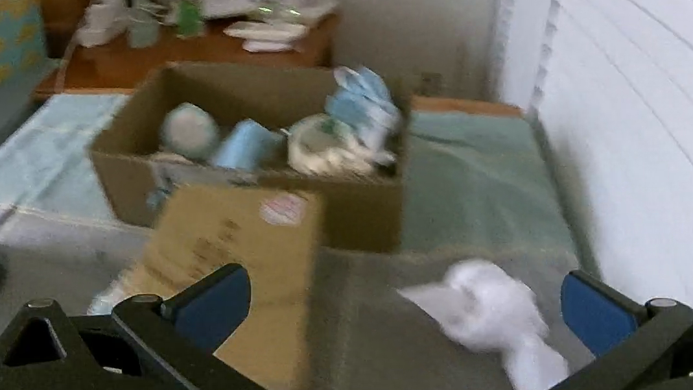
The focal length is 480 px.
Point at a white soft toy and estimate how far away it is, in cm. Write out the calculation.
Location: (489, 315)
Edges: (468, 349), (525, 284)
Apparent span = √((525 − 468)² + (349 − 284)²) = 86 px
Physical span ≈ 4.4 cm
Depth = focal length × physical span ÷ apparent span = 480 × 4.4 ÷ 86 = 24.6 cm
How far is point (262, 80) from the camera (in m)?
0.391
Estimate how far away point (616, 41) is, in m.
0.319
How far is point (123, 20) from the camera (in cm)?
79.4
